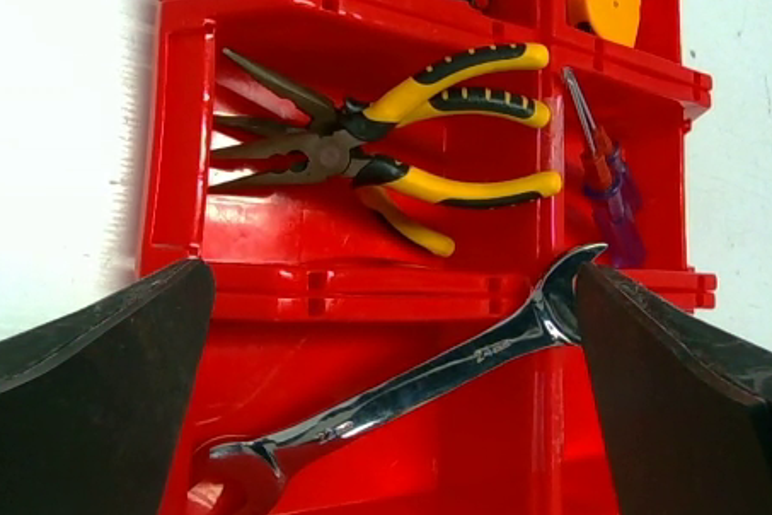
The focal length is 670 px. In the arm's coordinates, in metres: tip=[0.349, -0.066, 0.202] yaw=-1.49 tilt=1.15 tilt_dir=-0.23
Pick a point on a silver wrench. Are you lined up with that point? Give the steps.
Silver wrench: at (254, 468)
Spot straight below the gripper: (170, 294)
Error right in the picture ≈ 0.035 m
Error up in the picture ≈ -0.075 m
Picture right, in the arm's axes = (cos(yaw), sin(yaw)) = (cos(-1.49), sin(-1.49)) = (0.081, -0.997)
Picture up, in the arm's axes = (-sin(yaw), cos(yaw)) = (0.997, 0.081)
Move = error right × picture right + error up × picture up = 0.035 × (0.081, -0.997) + (-0.075) × (0.997, 0.081) = (-0.072, -0.041) m
New position = tip + move = (0.349, -0.066) + (-0.072, -0.041) = (0.277, -0.107) m
Length of the move = √((-0.072)² + (-0.041)²) = 0.083 m
Lined up (within 0.02 m)? 0.083 ≥ 0.02, so no
